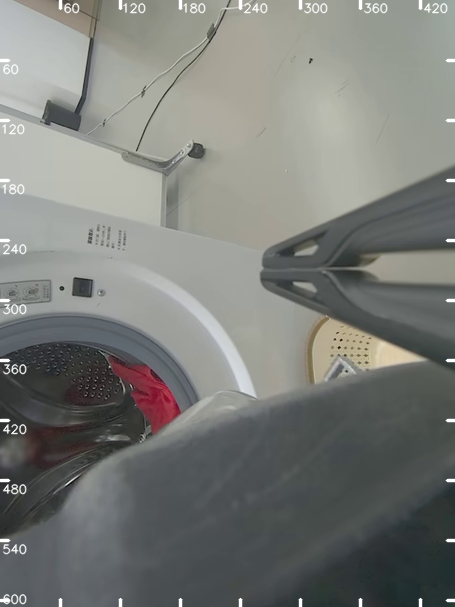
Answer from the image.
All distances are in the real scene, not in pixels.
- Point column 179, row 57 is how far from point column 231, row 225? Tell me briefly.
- About 38 inches apart.
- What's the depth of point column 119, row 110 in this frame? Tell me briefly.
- I'd say 76 inches.
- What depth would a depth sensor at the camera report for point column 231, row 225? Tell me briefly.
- Its depth is about 39 inches.
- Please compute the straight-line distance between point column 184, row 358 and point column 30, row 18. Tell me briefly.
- About 128 inches, straight-line.
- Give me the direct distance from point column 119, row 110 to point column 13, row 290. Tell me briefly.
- Roughly 78 inches in a straight line.
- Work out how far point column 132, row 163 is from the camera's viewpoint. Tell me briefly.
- Close to 43 inches.
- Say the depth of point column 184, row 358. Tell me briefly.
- Approximately 17 inches.
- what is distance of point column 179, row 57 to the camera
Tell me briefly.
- Its depth is about 55 inches.
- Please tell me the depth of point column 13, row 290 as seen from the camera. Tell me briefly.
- The camera is 13 inches from point column 13, row 290.
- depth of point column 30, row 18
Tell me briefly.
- Point column 30, row 18 sits about 93 inches away.
